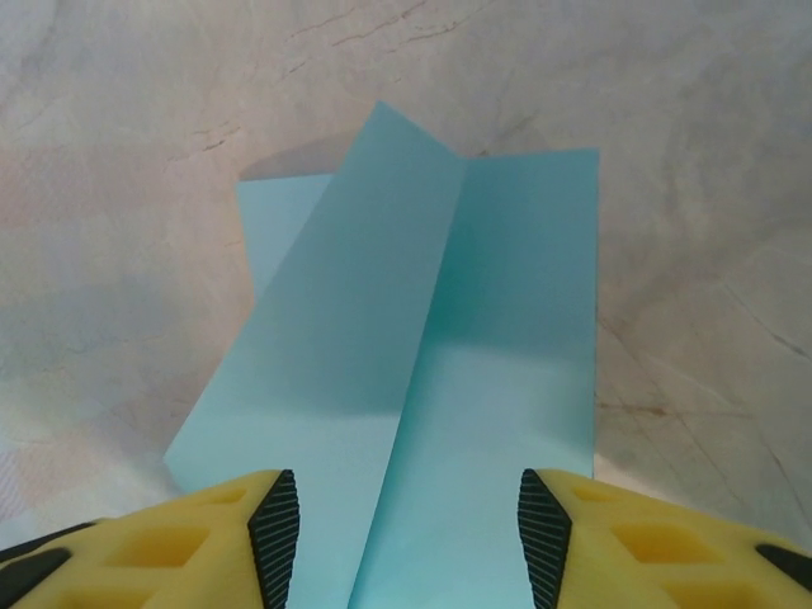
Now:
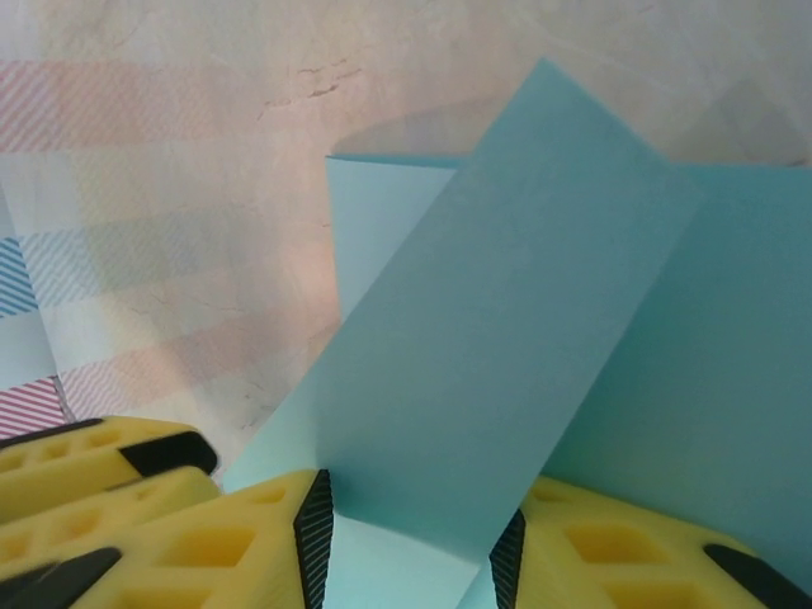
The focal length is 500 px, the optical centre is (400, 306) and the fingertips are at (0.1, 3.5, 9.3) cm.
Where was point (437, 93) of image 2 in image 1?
[293, 137]
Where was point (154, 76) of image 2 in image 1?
[63, 150]
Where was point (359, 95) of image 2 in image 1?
[241, 145]
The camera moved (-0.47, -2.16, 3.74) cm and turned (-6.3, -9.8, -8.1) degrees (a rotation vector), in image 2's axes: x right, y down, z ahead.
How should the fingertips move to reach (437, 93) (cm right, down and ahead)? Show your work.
In image 1: (293, 137)
Lens distortion: small
Corrected for the turn = (293, 137) rotated by (6.3, 9.8, 8.1) degrees = (406, 69)
Disparity in x = 406 - 437 = -31 px
Pixels from centre = 406 - 400 = 6 px
Depth = (focal length × move right - pixels from centre × move ahead) / disparity = (500 × (-0.47) - 6 × 3.74) / (-31) = (-235 - 22.44) / (-31) = -257.44 / (-31) = 8.3 cm
Right of the camera = (x - centre x) × depth / focal length = (437 - 400) × 8.3 / 500 = 0.6 cm
Down from the camera = (y - centre y) × depth / focal length = (93 - 306) × 8.3 / 500 = -3.5 cm
Offset = (right, down, depth) - fingertips = (0.6, -3.5, 8.3) - (0.1, 3.5, 9.3) = (0.5, -7.0, -1.0) cm
Is that point where the fingertips would close? no
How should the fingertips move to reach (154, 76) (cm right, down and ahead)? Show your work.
In image 1: (63, 150)
Lens distortion: small
Corrected for the turn = (63, 150) rotated by (6.3, 9.8, 8.1) degrees = (191, 66)
Disparity in x = 191 - 154 = 37 px
Pixels from centre = 191 - 400 = -209 px
Depth = (focal length × move right - pixels from centre × move ahead) / disparity = (500 × (-0.47) - (-209) × 3.74) / 37 = (-235 - (-781.66)) / 37 = 546.66 / 37 = 14.8 cm
Right of the camera = (x - centre x) × depth / focal length = (154 - 400) × 14.8 / 500 = -7.3 cm
Down from the camera = (y - centre y) × depth / focal length = (76 - 306) × 14.8 / 500 = -6.8 cm
Offset = (right, down, depth) - fingertips = (-7.3, -6.8, 14.8) - (0.1, 3.5, 9.3) = (-7.4, -10.3, 5.5) cm
Is that point where the fingertips would close? no
